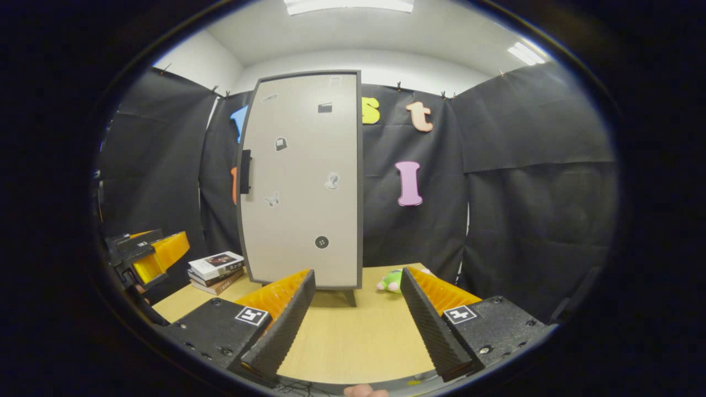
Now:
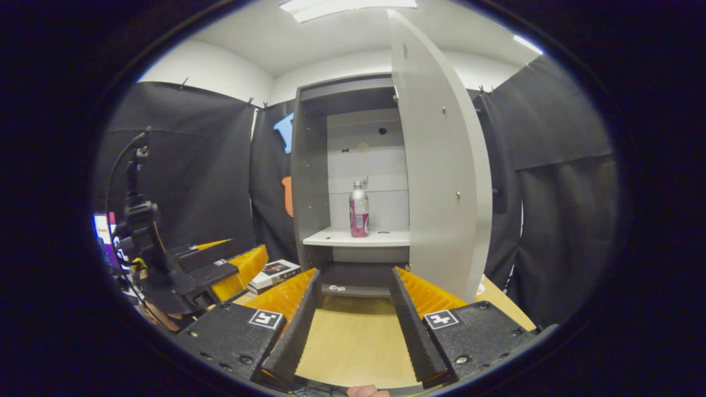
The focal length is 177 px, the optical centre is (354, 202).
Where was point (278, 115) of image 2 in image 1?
[237, 105]
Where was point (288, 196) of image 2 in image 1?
[235, 187]
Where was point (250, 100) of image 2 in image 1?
[214, 88]
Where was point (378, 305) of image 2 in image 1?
[323, 297]
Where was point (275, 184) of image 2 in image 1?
[224, 174]
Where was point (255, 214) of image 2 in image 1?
[203, 204]
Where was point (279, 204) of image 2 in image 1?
[226, 195]
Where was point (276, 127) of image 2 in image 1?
[232, 116]
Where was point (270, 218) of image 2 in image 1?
[217, 208]
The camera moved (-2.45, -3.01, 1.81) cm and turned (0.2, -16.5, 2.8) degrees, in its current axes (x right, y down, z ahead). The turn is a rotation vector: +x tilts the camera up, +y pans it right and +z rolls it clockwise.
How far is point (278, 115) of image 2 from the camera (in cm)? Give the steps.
In image 1: (237, 105)
Lens distortion: too large to triangulate
Estimated depth ≈ 113.5 cm
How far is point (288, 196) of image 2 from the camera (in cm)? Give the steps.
In image 1: (235, 187)
Lens distortion: too large to triangulate
Estimated depth ≈ 108.9 cm
